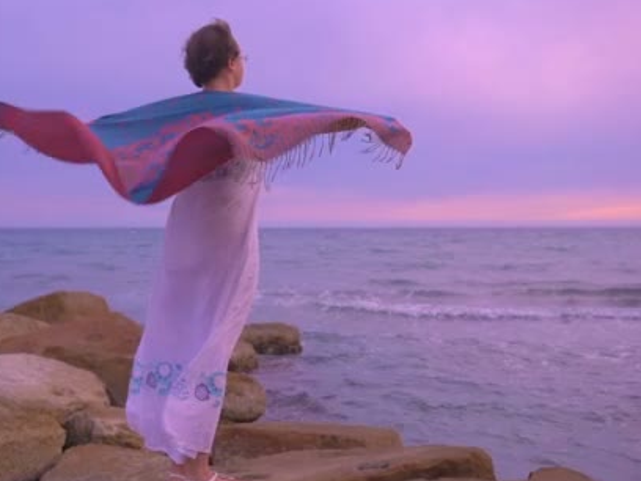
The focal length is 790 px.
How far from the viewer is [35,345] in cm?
772

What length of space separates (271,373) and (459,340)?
4.02 meters

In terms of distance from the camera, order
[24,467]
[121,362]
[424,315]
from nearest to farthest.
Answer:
[24,467], [121,362], [424,315]

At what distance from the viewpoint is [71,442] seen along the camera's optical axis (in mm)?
5266

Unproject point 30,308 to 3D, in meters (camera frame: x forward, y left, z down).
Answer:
(11.00, 4.09, 0.96)

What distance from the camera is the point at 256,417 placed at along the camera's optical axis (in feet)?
22.8

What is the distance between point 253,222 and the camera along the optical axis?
10.7 feet

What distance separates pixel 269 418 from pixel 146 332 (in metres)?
4.40

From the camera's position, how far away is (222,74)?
3213 millimetres

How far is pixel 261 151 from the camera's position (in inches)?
109

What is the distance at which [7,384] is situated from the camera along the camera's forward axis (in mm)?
5676

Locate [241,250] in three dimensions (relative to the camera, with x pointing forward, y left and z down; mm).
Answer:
(3228, 326, 42)

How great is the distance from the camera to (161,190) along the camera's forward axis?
9.25 ft

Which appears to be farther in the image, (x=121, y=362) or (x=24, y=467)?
(x=121, y=362)

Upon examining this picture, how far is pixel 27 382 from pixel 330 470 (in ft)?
10.3

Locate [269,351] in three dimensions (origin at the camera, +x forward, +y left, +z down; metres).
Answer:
(11.51, 0.75, 1.62)

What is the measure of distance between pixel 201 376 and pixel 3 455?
1866mm

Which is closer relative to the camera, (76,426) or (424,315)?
(76,426)

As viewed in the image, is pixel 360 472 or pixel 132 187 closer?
pixel 132 187

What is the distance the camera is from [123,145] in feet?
10.4

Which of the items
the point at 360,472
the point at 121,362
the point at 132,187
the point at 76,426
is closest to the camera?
the point at 132,187

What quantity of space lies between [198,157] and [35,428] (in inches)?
100

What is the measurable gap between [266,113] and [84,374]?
13.7 ft
